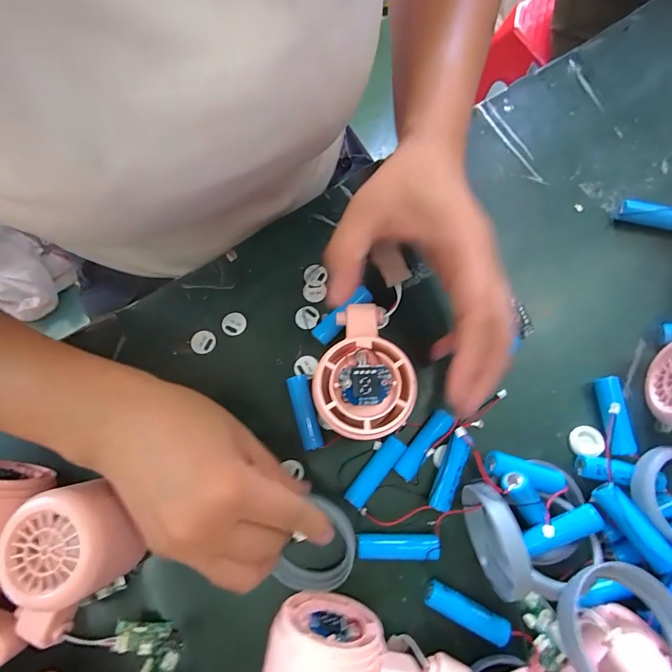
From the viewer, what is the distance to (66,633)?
0.647 feet

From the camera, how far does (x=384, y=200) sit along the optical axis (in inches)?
7.43

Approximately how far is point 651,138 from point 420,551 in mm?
361

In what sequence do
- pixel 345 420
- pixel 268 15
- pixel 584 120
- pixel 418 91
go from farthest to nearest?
pixel 584 120 > pixel 418 91 > pixel 345 420 > pixel 268 15

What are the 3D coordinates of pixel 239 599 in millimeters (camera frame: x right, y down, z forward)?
(-66, 178, 241)

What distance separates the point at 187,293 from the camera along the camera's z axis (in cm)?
27.1

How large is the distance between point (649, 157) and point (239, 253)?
13.00 inches

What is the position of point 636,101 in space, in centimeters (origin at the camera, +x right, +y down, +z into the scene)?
(24.9, -19.4, 30.2)

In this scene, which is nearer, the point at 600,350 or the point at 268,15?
the point at 268,15

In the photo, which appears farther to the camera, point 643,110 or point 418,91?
point 643,110

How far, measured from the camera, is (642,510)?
0.667ft

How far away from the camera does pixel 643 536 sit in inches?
7.55

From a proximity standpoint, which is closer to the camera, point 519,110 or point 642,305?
point 642,305

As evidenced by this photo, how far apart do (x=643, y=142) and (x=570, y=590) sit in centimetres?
33.1

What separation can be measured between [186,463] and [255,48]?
178 millimetres

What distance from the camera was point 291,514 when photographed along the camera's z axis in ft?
0.596

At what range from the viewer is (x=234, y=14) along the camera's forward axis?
0.479ft

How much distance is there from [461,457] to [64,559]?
8.71 inches

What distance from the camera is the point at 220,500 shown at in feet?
0.517

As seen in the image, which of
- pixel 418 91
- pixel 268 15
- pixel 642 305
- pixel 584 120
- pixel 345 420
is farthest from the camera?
pixel 584 120

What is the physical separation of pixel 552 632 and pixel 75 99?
31.6cm

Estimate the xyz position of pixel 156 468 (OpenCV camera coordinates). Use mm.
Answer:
(-80, 60, 164)

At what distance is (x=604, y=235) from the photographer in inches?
10.61
